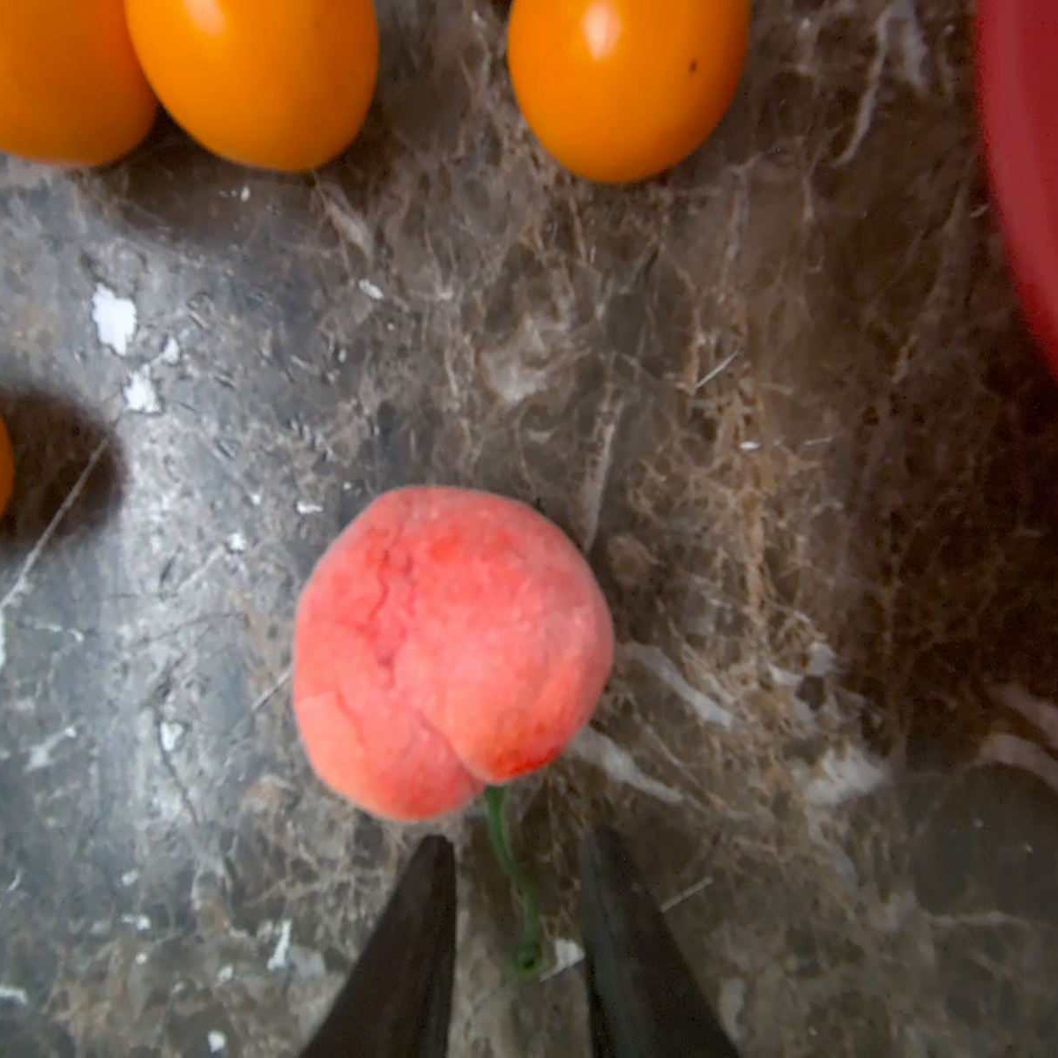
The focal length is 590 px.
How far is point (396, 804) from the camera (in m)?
0.070
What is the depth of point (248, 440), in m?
0.103
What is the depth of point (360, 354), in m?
0.103
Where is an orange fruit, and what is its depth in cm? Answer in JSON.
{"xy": [627, 71], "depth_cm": 7.6}
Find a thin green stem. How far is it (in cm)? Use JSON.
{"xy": [527, 953], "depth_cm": 10.6}
